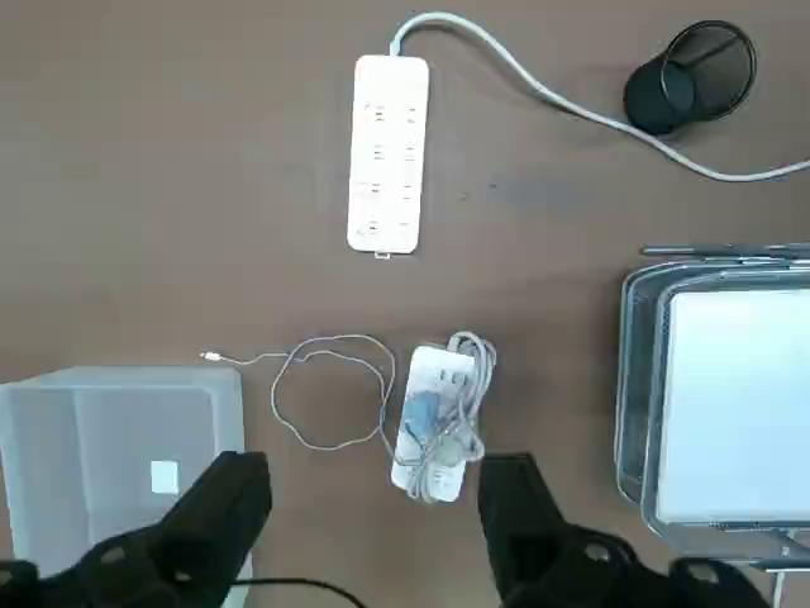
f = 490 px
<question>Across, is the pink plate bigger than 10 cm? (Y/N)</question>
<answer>not in view</answer>
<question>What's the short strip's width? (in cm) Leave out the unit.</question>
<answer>8.6</answer>
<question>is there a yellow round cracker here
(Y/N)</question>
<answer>N</answer>
